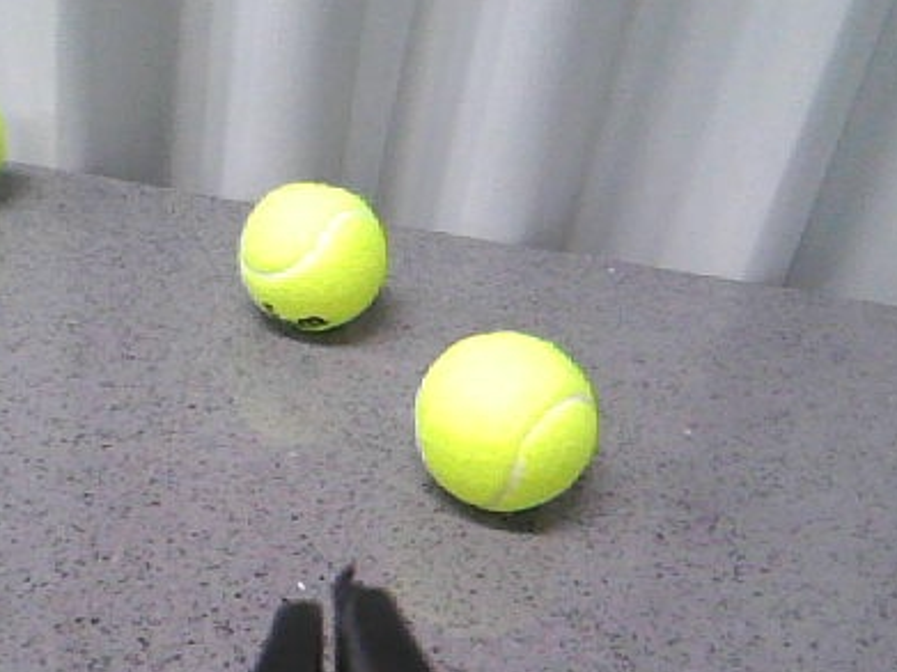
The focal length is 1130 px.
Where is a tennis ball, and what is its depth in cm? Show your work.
Location: (503, 402)
Opposite edges: (416, 420), (595, 420)
Size in pixels = 595 - 416 = 179 px
Actual size: about 6.4 cm
Depth = focal length * actual size / size in pixels = 1130 * 6.4 / 179 = 40.4 cm
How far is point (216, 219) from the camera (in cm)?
61.5
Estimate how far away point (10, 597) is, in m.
0.357
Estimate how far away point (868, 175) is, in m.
0.649
